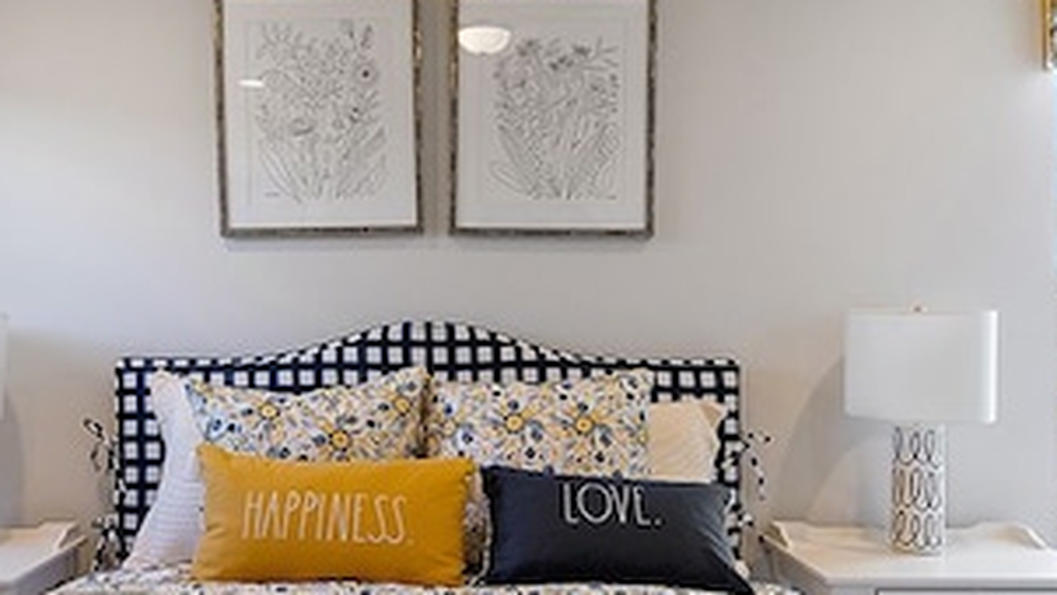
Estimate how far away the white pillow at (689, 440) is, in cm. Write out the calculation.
Edge pixels: (689, 398), (689, 481)
Physical span ≈ 19.4 cm
Span in pixels = 481 - 398 = 83 px
Focal length ≈ 1210 px
Distance = focal length · physical span / span in pixels = 1210 · 19.4 / 83 = 282.8 cm
